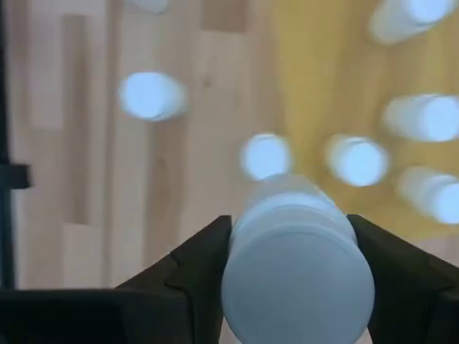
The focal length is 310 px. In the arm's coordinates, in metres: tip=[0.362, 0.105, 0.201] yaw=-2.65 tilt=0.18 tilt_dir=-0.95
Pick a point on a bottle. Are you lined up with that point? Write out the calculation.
Bottle: at (299, 288)
Going straight down, the gripper lands at: (290, 226)
Offset right in the picture ≈ 0.000 m
Offset up in the picture ≈ -0.001 m
Picture right, in the arm's axes = (cos(yaw), sin(yaw)) = (cos(-2.65), sin(-2.65)) = (-0.882, -0.472)
Picture up, in the arm's axes = (-sin(yaw), cos(yaw)) = (0.472, -0.882)
Move = offset right * picture right + offset up * picture up = 0.000 * (-0.882, -0.472) + (-0.001) * (0.472, -0.882) = (0.000, 0.001) m
Target = tip + move = (0.362, 0.105) + (0.000, 0.001) = (0.362, 0.106) m
Length of the move = sqrt(0.000^2 + 0.001^2) = 0.001 m
Lined up (within 0.02 m)? 0.001 < 0.02, so yes
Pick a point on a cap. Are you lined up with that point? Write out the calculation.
Cap: at (265, 153)
Going straight down, the gripper lands at: (290, 226)
Offset right in the picture ≈ -0.010 m
Offset up in the picture ≈ 0.010 m
Picture right, in the arm's axes = (cos(yaw), sin(yaw)) = (cos(-2.65), sin(-2.65)) = (-0.882, -0.472)
Picture up, in the arm's axes = (-sin(yaw), cos(yaw)) = (0.472, -0.882)
Move = offset right * picture right + offset up * picture up = -0.010 * (-0.882, -0.472) + 0.010 * (0.472, -0.882) = (0.014, -0.004) m
Target = tip + move = (0.362, 0.105) + (0.014, -0.004) = (0.376, 0.101) m
Length of the move = sqrt(0.014^2 + (-0.004)^2) = 0.015 m
Lined up (within 0.02 m)? 0.015 < 0.02, so yes
